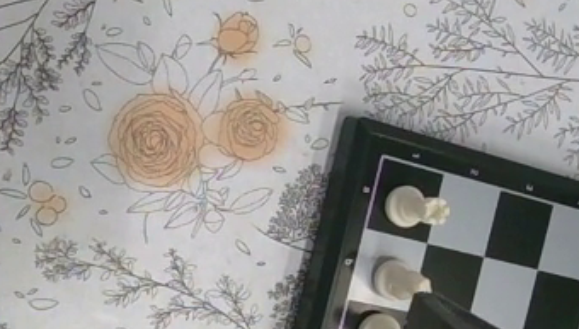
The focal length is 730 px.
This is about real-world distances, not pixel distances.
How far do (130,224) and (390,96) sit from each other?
0.13 meters

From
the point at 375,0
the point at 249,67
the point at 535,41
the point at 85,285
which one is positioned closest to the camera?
the point at 85,285

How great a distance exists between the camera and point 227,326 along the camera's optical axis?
0.32m

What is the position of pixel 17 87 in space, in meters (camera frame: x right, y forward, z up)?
(-0.106, 0.277, 0.030)

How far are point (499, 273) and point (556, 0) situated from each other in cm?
13.5

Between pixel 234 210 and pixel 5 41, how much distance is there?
115 mm

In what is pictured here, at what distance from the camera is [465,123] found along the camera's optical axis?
0.36 meters

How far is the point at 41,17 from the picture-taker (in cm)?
28.0

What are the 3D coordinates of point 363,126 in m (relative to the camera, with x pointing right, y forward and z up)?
(0.030, 0.320, 0.015)

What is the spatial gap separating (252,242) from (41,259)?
90 millimetres

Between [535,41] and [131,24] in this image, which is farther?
[535,41]

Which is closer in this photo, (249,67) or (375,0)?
(249,67)

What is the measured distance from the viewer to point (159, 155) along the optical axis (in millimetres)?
300

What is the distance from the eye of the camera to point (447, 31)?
351mm

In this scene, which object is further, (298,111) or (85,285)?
(298,111)

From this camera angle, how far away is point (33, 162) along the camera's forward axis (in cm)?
28.1

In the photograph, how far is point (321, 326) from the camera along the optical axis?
1.028 ft

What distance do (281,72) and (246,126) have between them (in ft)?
0.09

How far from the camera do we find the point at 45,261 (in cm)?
28.4

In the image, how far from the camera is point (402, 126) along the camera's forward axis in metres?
0.34

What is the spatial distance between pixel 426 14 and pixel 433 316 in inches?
9.24

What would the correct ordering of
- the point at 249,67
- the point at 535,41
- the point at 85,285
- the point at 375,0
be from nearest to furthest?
the point at 85,285 → the point at 249,67 → the point at 375,0 → the point at 535,41

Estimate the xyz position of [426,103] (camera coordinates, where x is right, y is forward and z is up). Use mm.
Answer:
(62, 348, 28)
